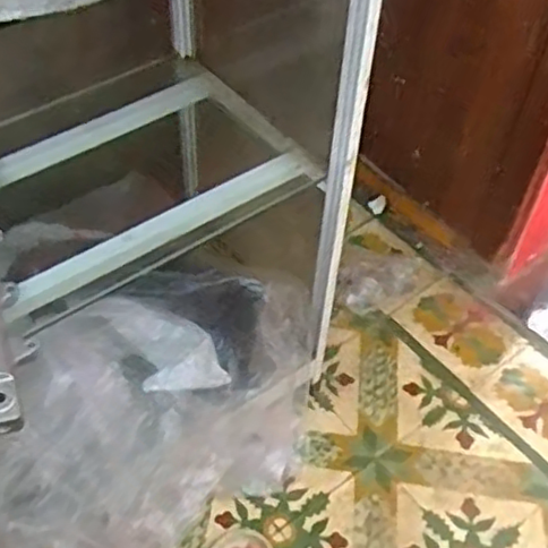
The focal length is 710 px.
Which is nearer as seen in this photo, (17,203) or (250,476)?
(17,203)

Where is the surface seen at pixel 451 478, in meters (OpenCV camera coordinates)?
(0.275, 0.319, 1.191)

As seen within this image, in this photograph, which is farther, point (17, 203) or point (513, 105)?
point (513, 105)

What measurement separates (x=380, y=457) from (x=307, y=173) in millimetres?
510

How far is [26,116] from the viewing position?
3.260ft

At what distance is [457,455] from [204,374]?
1.484ft

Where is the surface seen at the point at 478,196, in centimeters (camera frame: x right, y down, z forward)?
(35.8, -14.0, 130.1)

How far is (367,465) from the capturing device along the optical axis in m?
1.197

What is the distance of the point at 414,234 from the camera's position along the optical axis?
4.861ft

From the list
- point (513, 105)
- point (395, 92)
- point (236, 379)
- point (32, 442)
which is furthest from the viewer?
point (395, 92)

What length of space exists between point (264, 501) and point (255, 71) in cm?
68.9

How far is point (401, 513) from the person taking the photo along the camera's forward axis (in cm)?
114.4

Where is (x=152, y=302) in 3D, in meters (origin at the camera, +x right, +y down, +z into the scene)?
(-0.176, 0.041, 1.018)

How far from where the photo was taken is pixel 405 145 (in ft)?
4.526

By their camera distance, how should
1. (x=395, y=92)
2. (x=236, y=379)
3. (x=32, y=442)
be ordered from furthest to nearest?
(x=395, y=92), (x=236, y=379), (x=32, y=442)

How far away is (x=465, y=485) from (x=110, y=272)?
68.3cm

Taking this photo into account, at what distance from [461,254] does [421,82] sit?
35.8cm

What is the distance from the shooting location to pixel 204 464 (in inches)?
41.85

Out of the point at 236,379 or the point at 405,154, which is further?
the point at 405,154

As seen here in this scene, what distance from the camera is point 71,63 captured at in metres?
0.990

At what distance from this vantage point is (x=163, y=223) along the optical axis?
34.24 inches

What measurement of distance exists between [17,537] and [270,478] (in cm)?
38.5

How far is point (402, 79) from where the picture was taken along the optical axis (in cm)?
129.3
